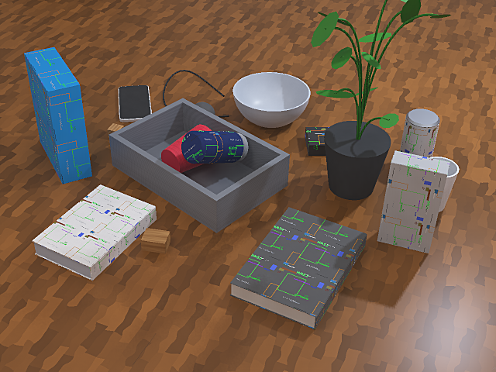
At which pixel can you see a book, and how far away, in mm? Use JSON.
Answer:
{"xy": [94, 232], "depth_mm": 1270}

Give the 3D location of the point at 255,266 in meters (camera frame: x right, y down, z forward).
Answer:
(0.012, 0.135, 1.212)

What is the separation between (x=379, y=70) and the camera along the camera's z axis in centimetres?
183.0

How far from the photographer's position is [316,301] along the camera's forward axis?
1.152 meters

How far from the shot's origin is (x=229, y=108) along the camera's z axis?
166.6 cm

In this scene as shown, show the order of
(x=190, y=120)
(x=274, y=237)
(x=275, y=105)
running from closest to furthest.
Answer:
(x=274, y=237) < (x=190, y=120) < (x=275, y=105)

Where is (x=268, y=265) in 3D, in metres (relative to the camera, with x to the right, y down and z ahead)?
(0.034, 0.133, 1.215)

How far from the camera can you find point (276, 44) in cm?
193.0

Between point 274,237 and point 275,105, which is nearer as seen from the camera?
point 274,237

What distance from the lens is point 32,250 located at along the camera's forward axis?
1.274 m

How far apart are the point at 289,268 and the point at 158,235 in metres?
0.242

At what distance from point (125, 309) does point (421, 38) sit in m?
1.212

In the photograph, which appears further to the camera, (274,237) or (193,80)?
(193,80)

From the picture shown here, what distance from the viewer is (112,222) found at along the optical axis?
4.234 ft

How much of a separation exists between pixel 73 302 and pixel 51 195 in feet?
0.964

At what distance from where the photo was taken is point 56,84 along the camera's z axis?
52.00 inches

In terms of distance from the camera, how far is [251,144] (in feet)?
4.731

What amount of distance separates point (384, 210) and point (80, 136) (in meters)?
0.586
